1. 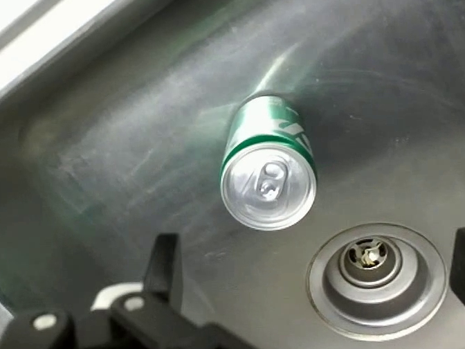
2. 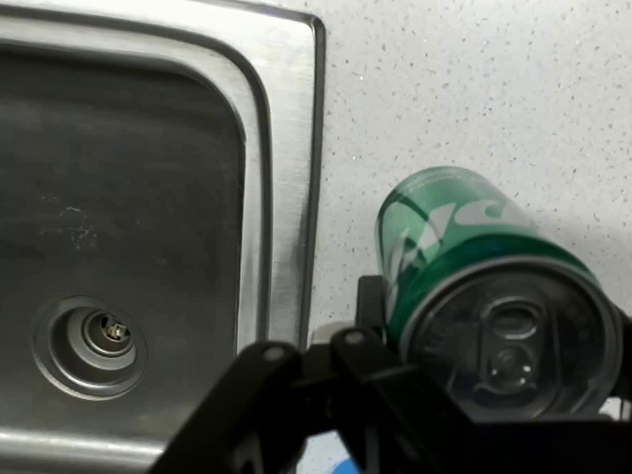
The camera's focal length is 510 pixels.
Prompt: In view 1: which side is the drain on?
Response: right

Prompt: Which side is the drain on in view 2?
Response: left

